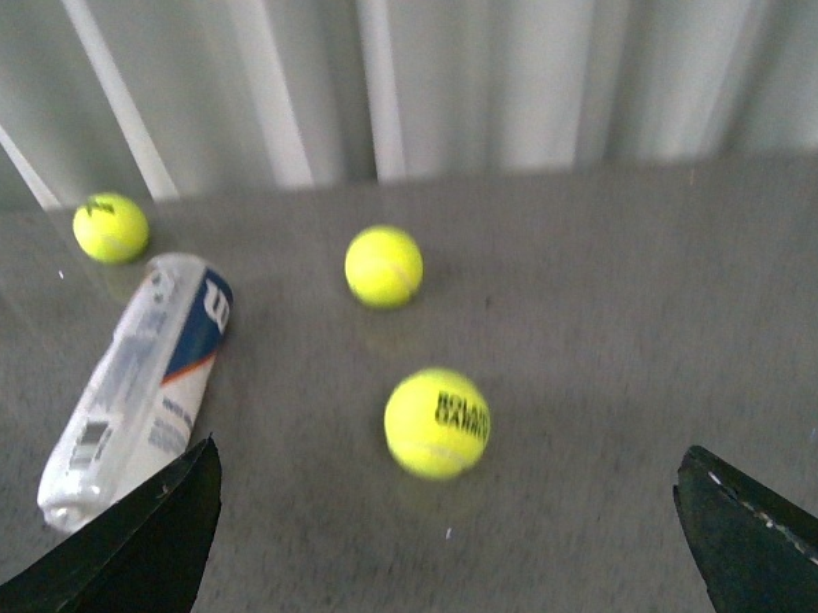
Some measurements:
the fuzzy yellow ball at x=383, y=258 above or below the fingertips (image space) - above
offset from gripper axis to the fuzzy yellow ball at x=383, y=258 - 1.8 centimeters left, 9.9 centimeters down
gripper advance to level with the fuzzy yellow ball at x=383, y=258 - 33.9 centimeters
